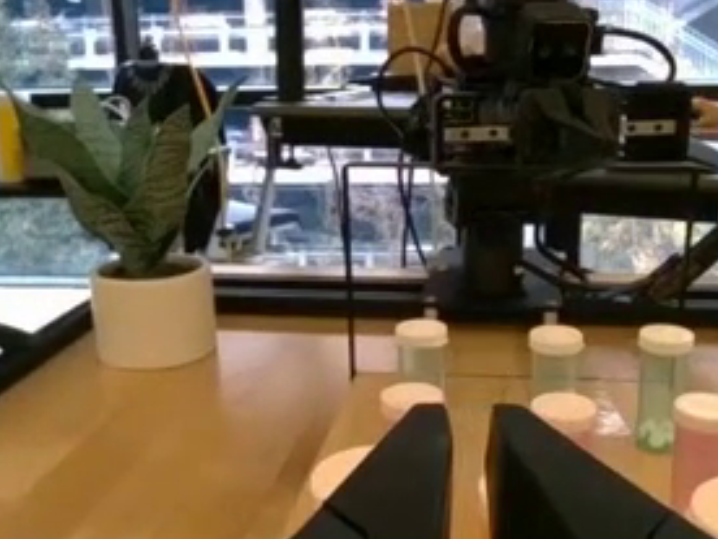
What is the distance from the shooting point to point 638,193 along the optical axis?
2.054 ft

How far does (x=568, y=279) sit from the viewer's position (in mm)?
790

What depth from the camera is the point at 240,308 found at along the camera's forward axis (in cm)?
82.4

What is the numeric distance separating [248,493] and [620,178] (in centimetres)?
35.8

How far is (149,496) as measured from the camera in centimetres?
49.2

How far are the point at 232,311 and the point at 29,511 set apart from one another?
36.3cm

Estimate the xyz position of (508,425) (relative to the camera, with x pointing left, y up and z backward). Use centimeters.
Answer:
(-1.7, -1.8, -9.5)

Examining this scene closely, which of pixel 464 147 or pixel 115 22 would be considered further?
pixel 115 22

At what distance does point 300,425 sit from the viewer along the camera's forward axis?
1.873 ft

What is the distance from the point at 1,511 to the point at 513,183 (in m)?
0.463

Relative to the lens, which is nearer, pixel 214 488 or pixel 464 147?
pixel 214 488

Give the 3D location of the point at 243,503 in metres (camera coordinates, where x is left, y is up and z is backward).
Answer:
(0.065, -0.133, -0.477)

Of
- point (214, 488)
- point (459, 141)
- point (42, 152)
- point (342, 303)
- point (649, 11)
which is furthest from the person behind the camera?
point (649, 11)

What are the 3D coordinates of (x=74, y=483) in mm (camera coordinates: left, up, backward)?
(171, -129, -510)

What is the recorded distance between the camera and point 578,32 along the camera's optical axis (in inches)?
23.54

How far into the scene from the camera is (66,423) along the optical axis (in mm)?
591

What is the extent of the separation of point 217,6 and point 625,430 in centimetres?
307.1

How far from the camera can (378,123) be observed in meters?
1.301

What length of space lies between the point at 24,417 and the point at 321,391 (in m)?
0.211

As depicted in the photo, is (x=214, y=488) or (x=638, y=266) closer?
(x=214, y=488)

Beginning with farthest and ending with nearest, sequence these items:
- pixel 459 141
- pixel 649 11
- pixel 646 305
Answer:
pixel 649 11 > pixel 646 305 > pixel 459 141

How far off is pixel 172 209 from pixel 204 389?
146mm

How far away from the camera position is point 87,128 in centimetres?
65.6
